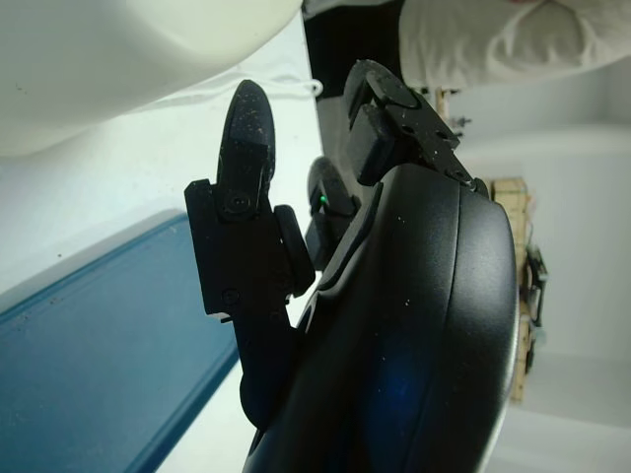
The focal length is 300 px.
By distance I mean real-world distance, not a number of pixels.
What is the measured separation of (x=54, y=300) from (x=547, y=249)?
192.37 inches

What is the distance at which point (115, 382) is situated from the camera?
207 millimetres

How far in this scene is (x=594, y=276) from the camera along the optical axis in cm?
363.2

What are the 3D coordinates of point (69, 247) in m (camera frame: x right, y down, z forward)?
(-0.153, 0.010, 0.191)

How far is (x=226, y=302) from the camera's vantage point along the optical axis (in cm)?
7.3

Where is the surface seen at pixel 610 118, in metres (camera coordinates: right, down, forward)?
(3.554, -1.314, 3.319)

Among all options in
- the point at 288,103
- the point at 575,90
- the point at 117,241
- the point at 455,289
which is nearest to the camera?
the point at 455,289

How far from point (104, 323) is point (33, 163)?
11.1cm

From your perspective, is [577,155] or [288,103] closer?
[288,103]

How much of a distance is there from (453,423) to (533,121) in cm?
480.0

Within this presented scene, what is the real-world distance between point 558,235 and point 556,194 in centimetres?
51.5

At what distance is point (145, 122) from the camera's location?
0.237 meters

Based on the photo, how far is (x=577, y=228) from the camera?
11.796 ft

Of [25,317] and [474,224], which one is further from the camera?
[25,317]

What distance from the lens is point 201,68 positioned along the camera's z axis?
8.3 centimetres

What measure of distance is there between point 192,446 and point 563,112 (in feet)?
15.950

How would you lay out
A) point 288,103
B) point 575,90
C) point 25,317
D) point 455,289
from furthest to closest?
point 575,90 > point 288,103 > point 25,317 > point 455,289

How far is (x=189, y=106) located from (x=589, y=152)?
469.0cm

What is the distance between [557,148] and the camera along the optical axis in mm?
3500

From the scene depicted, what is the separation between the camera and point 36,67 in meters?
0.078

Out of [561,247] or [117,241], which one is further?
[561,247]

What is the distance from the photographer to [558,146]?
349.3cm

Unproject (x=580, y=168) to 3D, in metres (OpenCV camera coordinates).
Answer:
(3.271, -0.758, 3.458)
